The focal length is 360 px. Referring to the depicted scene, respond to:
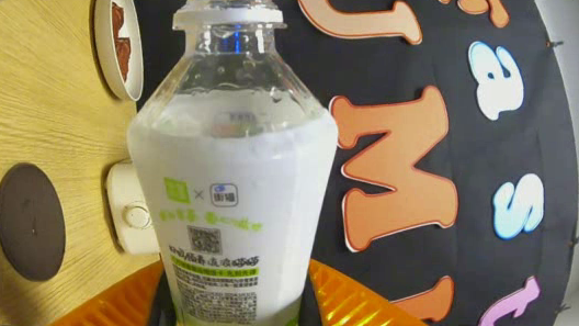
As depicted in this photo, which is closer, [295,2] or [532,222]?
[295,2]

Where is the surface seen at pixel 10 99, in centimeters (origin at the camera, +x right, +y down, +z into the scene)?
(-18.6, -4.2, 18.5)

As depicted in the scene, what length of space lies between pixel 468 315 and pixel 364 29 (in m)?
0.865

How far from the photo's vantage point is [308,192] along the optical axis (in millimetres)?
92

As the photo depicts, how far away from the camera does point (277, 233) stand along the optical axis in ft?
0.305

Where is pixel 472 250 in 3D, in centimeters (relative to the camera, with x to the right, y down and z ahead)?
(44.9, 25.9, 78.0)

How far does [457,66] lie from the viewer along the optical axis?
80.2 centimetres

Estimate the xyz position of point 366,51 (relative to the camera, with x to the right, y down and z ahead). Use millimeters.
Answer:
(172, -268, 725)

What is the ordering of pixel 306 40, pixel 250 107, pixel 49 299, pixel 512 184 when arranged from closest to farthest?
pixel 250 107 → pixel 49 299 → pixel 306 40 → pixel 512 184

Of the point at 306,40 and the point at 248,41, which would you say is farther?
the point at 306,40

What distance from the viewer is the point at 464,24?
833 mm

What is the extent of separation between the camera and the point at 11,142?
18.2cm

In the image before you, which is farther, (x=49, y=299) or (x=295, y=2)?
(x=295, y=2)

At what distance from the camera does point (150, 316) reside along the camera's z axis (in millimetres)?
100

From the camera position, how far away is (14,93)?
19.0cm

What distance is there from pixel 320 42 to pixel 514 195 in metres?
0.694

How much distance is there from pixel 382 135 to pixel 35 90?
62.2 cm

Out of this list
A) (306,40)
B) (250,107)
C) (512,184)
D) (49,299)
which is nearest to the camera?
(250,107)

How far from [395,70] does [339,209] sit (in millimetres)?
357

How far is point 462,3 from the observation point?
0.845 m

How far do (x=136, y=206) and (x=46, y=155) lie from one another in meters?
0.115

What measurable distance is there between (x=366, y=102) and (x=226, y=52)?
0.656 m

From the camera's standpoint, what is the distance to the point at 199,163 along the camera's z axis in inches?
3.06
